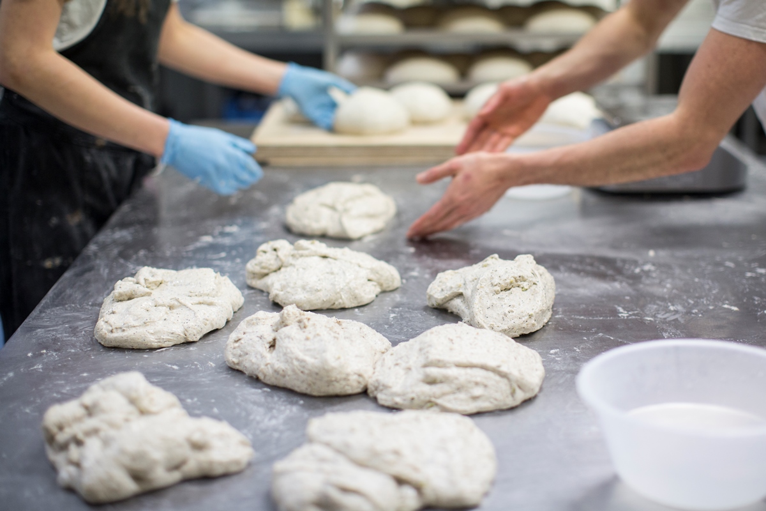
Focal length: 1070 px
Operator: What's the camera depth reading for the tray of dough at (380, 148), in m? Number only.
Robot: 2.11
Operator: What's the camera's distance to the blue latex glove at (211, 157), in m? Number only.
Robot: 1.74
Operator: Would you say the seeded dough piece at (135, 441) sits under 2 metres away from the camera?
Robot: Yes.
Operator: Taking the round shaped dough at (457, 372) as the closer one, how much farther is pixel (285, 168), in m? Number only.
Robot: 0.86
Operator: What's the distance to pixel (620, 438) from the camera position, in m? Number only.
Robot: 1.11
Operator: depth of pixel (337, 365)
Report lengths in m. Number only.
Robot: 1.24
